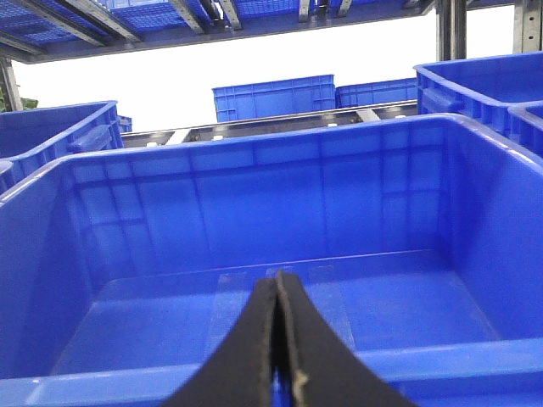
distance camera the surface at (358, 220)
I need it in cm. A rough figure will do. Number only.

46

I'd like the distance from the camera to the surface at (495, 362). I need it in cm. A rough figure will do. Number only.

18

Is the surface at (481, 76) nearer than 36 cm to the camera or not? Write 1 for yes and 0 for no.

0

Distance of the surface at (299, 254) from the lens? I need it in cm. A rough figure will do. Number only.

48

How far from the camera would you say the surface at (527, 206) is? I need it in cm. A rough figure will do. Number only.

30

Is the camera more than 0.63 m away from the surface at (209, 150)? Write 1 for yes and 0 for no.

0

